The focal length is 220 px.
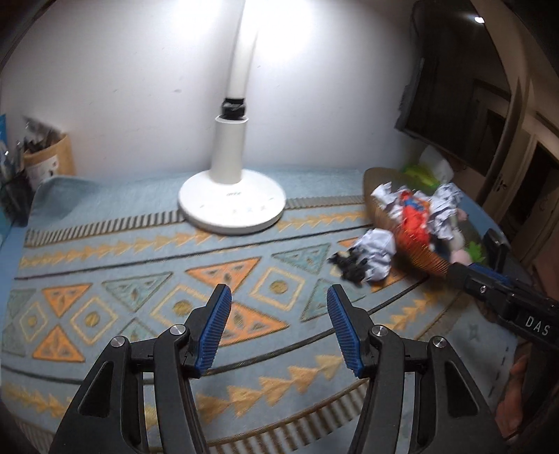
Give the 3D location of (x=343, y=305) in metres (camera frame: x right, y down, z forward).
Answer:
(0.031, 0.034, 0.094)

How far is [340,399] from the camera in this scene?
0.442 feet

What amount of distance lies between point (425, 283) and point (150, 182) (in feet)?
1.530

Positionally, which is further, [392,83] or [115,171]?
[392,83]

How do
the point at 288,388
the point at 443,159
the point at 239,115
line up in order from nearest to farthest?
1. the point at 288,388
2. the point at 239,115
3. the point at 443,159

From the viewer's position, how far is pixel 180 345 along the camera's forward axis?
2.63 inches

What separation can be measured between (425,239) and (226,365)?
260 mm

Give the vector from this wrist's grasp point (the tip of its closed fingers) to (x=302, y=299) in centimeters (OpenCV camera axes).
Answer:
(2.6, 3.3, 8.0)

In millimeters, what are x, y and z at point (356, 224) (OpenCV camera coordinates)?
(129, -14, 332)

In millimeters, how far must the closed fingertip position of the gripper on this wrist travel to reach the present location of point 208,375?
95

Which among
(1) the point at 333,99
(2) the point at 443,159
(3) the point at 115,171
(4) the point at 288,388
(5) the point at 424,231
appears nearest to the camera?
(4) the point at 288,388

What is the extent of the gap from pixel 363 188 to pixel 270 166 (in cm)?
19.2

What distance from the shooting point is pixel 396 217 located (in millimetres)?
249

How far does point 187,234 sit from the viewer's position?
0.247 metres

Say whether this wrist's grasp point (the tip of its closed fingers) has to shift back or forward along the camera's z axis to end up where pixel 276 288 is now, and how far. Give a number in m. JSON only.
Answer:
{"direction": "forward", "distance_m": 0.084}

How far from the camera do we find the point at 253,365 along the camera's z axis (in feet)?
0.496

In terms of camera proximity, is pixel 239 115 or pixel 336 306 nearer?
pixel 336 306

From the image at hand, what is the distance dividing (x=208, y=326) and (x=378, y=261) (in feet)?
0.711

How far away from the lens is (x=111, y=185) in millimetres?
286

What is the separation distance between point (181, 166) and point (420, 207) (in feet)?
1.241

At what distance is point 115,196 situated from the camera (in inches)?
10.66

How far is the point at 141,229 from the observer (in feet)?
0.772

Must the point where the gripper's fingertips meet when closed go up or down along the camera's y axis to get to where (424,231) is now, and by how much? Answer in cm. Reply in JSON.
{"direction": "up", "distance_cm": 3.7}

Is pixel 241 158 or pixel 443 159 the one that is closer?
pixel 241 158

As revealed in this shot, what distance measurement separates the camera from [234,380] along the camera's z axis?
13.8cm

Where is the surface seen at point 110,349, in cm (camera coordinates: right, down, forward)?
(-6.4, 4.4, 5.5)

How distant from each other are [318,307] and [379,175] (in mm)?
281
